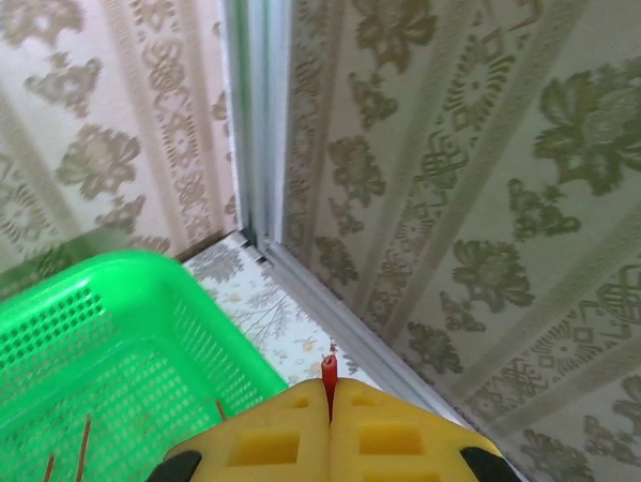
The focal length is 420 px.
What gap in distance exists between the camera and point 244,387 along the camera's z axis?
32.9 centimetres

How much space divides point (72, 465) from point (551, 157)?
41.7cm

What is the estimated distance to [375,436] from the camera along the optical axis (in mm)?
72

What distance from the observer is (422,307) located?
1.303 ft

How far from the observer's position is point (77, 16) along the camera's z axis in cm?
26.3

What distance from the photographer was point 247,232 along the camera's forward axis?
528 mm

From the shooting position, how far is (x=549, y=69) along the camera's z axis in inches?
8.22

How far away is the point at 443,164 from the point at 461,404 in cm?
27.1

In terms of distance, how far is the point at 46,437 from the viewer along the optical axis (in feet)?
1.14

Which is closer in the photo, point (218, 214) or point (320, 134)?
point (320, 134)

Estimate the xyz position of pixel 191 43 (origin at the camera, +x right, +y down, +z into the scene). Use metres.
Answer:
(-0.102, -0.156, 0.329)

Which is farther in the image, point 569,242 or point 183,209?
point 183,209

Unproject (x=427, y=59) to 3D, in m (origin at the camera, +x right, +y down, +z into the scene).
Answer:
(0.066, -0.112, 0.258)

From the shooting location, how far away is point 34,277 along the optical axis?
0.36m

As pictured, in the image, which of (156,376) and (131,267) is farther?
(156,376)

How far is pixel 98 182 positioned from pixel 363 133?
8.81 inches

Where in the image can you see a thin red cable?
(329, 371)

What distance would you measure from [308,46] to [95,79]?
0.521 ft
